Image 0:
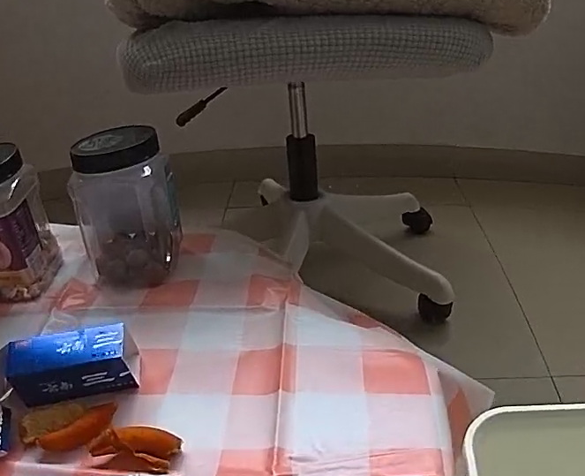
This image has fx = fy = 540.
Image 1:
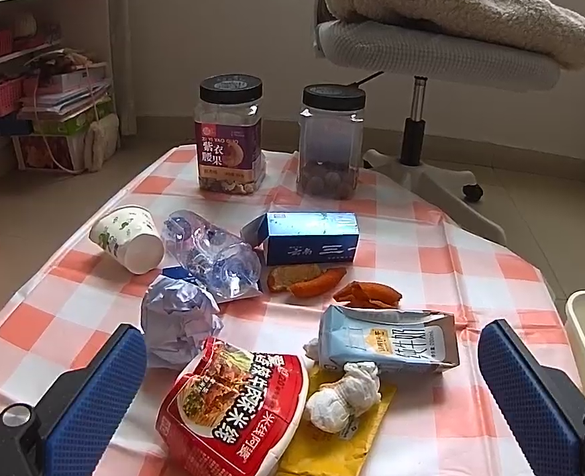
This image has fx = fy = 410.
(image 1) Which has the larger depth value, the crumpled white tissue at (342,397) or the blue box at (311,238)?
blue box
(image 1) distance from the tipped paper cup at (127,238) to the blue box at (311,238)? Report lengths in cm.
21.1
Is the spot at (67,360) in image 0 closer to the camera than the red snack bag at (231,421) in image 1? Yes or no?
No
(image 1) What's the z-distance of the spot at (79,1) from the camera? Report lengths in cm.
120.8
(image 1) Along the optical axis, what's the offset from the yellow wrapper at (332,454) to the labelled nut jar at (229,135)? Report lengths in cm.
30.3
